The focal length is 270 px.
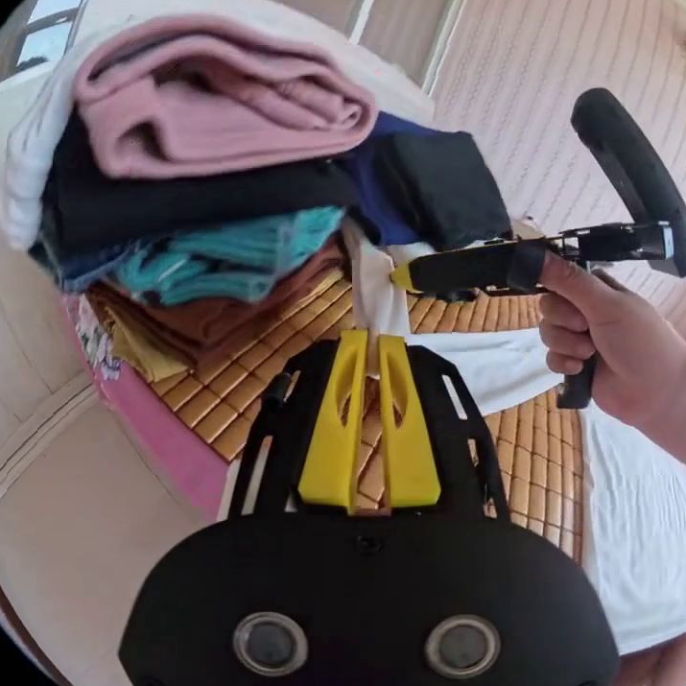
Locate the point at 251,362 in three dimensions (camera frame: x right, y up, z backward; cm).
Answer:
(-11.4, -2.4, -32.9)

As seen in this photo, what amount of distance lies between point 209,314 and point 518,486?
381 mm

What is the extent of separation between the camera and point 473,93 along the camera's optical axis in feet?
3.820

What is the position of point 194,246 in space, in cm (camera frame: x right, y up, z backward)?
(-13.7, 8.5, -21.8)

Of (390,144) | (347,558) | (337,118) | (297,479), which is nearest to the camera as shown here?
(347,558)

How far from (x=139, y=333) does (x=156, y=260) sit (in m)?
0.124

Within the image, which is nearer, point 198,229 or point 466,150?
point 198,229

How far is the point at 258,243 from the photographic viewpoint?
0.741 ft

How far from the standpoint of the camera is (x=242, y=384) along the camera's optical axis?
1.012 feet

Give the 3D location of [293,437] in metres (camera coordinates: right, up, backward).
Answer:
(-0.015, -0.027, -0.076)

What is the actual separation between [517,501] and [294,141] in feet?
1.441

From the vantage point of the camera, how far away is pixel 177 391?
0.283m

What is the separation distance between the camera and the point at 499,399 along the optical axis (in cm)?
33.8

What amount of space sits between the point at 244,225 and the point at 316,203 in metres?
0.093

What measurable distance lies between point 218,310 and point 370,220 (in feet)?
0.802

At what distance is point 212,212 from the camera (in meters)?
0.190

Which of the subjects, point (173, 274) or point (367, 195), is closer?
point (173, 274)

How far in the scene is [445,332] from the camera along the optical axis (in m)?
0.421

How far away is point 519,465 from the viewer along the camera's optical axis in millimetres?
269

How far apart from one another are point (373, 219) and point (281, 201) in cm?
16.5

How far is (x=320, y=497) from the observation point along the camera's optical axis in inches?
2.44

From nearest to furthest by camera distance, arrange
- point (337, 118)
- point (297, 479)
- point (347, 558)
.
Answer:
point (347, 558)
point (297, 479)
point (337, 118)

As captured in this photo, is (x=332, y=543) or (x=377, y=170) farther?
(x=377, y=170)
